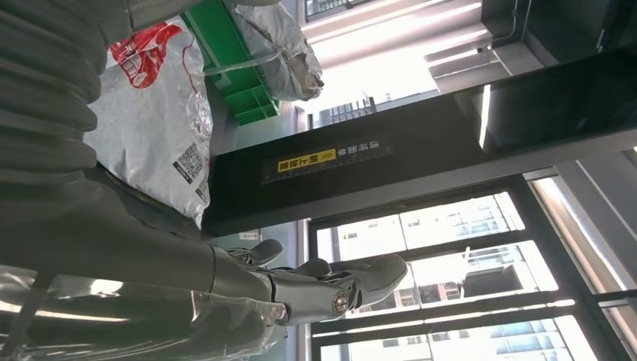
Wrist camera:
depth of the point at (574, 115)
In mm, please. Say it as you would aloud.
three hundred ninety-one millimetres
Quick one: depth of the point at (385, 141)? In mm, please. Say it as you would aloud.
four hundred fifty-nine millimetres
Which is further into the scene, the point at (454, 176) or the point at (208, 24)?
the point at (208, 24)
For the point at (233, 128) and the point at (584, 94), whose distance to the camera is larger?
the point at (233, 128)
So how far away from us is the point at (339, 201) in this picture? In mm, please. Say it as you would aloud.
four hundred fifty-four millimetres
